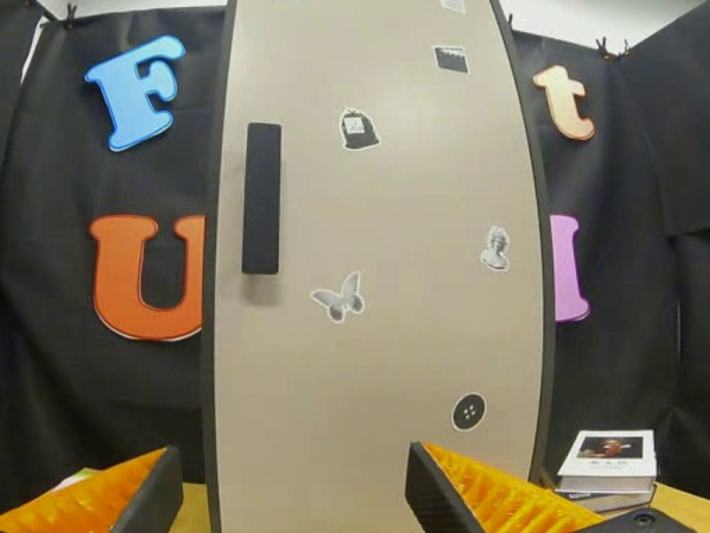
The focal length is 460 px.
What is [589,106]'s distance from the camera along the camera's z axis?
100.7 centimetres

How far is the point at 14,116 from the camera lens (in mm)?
757

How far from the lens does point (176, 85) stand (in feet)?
2.824

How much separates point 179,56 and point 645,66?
120.6 centimetres

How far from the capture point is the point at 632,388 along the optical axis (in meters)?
0.893

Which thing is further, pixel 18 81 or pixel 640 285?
pixel 640 285

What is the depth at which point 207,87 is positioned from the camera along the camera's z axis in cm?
87.4

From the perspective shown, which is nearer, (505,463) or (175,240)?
(505,463)

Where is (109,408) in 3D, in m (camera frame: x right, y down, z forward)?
(-0.477, 0.326, 0.749)

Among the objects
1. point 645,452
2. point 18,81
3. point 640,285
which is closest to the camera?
point 645,452

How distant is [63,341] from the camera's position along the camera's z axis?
2.442ft

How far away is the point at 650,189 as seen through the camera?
37.82 inches

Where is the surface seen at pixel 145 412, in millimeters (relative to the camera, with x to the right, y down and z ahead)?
(-399, 329, 760)

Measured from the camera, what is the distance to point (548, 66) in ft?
3.316

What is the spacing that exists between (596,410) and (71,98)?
146.0 cm

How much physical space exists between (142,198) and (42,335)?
0.385 metres

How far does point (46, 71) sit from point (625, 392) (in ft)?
5.330

